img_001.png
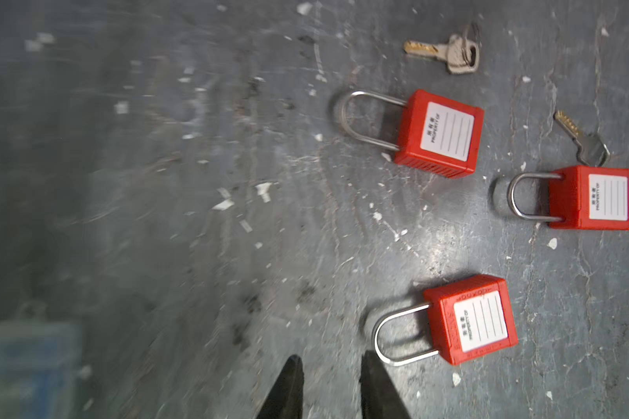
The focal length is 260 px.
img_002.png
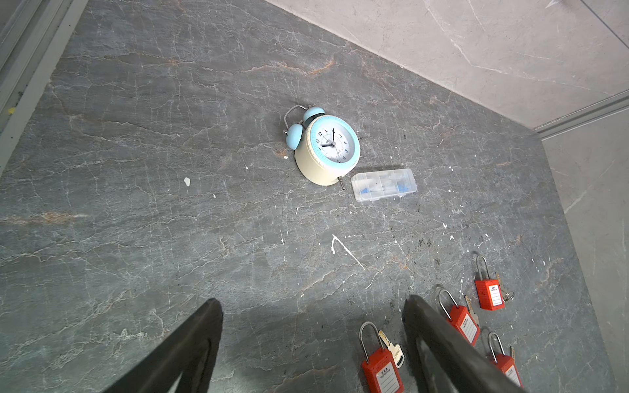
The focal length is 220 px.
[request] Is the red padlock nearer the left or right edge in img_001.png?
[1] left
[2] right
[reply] 2
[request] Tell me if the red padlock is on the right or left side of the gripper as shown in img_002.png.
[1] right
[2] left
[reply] 1
